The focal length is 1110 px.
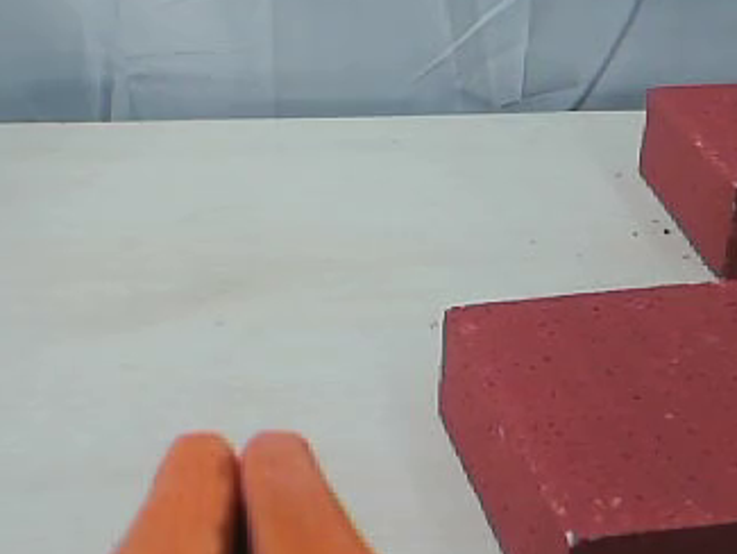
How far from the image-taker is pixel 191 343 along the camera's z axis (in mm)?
478

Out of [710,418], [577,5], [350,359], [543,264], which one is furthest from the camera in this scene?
[577,5]

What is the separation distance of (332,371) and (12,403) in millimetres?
131

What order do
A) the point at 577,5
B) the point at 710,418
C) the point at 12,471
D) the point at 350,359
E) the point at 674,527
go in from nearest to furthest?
the point at 674,527 < the point at 710,418 < the point at 12,471 < the point at 350,359 < the point at 577,5

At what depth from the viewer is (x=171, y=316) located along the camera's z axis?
494 millimetres

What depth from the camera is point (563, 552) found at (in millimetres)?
323

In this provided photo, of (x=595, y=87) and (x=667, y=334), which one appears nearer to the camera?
(x=667, y=334)

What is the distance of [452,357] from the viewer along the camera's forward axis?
1.365 feet

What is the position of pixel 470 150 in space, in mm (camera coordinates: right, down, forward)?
(58, -73, 655)

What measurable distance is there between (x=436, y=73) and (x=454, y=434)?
35.4cm

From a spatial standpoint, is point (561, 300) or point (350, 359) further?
point (350, 359)

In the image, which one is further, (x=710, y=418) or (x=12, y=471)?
(x=12, y=471)

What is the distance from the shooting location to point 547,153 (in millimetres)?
653

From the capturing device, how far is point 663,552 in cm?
32.7

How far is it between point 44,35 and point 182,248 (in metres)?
0.233

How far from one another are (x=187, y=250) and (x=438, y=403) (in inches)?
6.64

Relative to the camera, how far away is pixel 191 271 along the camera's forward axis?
1.737ft

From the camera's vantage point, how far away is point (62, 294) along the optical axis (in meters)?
0.508

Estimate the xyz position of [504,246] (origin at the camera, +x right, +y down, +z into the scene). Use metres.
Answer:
(0.066, -0.015, 0.559)

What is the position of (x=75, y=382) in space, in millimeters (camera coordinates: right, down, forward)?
(-120, 44, 451)

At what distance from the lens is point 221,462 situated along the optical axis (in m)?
0.107

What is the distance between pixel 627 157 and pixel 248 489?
0.575m

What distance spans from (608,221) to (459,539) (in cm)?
24.5
